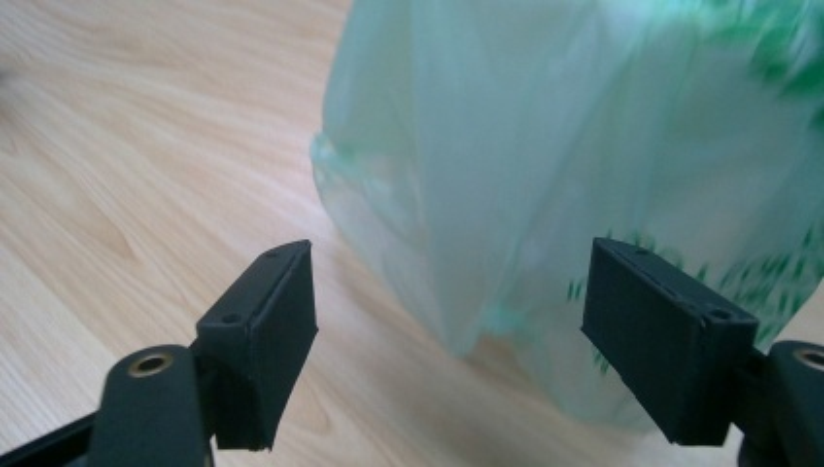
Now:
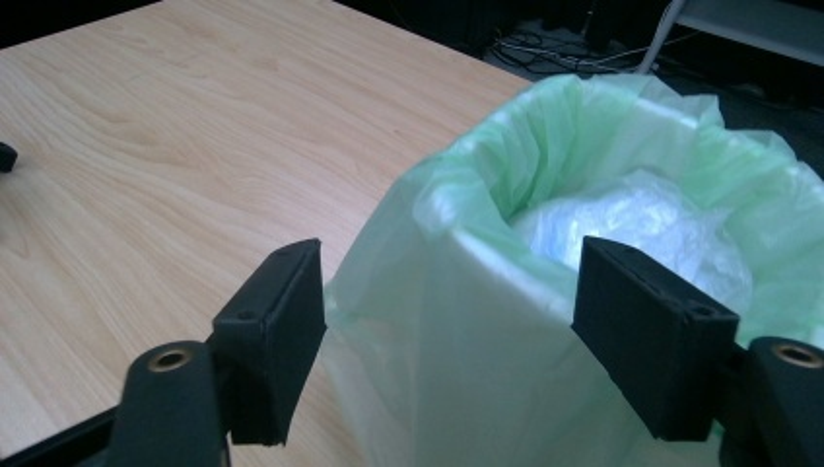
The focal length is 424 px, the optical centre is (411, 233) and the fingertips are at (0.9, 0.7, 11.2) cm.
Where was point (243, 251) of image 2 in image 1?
[237, 137]
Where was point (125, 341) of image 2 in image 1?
[121, 222]
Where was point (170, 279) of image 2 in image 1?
[162, 165]
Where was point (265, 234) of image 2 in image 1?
[258, 121]
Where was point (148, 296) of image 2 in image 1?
[141, 182]
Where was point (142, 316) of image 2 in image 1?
[137, 199]
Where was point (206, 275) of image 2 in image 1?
[199, 159]
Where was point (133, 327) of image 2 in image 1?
[128, 210]
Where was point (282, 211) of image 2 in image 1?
[274, 99]
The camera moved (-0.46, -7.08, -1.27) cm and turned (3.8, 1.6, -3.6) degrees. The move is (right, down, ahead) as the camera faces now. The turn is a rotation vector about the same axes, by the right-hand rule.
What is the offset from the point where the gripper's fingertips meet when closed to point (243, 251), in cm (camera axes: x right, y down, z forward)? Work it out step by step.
Match in image 1: (237, 137)
Lens distortion: small
With the camera's turn undone = (237, 137) rotated by (-3.8, -1.6, 3.6) degrees = (231, 154)
Shift in y = 154 - 251 = -97 px
Pixels from centre = 154 - 233 = -79 px
Depth = (focal length * move down - pixels from centre * move ahead) / shift = (424 * (-7.08) - (-79) * (-1.27)) / (-97) = (-3001.92 - 100.33) / (-97) = -3102.25 / (-97) = 32.0 cm
Right of the camera = (x - centre x) * depth / focal length = (243 - 411) * 32.0 / 424 = -12.7 cm
Down from the camera = (y - centre y) * depth / focal length = (251 - 233) * 32.0 / 424 = 1.4 cm
From the fingertips = (right, down, depth) - fingertips = (-12.7, 1.4, 32.0) - (0.9, 0.7, 11.2) = (-13.6, 0.7, 20.8) cm
Between the fingers? no
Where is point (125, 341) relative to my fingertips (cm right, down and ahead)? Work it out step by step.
Match in image 1: (121, 222)
Lens distortion: small
With the camera's turn undone = (121, 222) rotated by (-3.8, -1.6, 3.6) degrees = (104, 231)
Shift in y = 231 - 341 = -110 px
Pixels from centre = 231 - 233 = -2 px
Depth = (focal length * move down - pixels from centre * move ahead) / shift = (424 * (-7.08) - (-2) * (-1.27)) / (-110) = (-3001.92 - 2.54) / (-110) = -3004.46 / (-110) = 27.3 cm
Right of the camera ~ -18.6 cm
Down from the camera ~ 7.1 cm
From the fingertips = (right, down, depth) - fingertips = (-18.6, 7.1, 27.3) - (0.9, 0.7, 11.2) = (-19.5, 6.4, 16.1) cm
Between the fingers? no
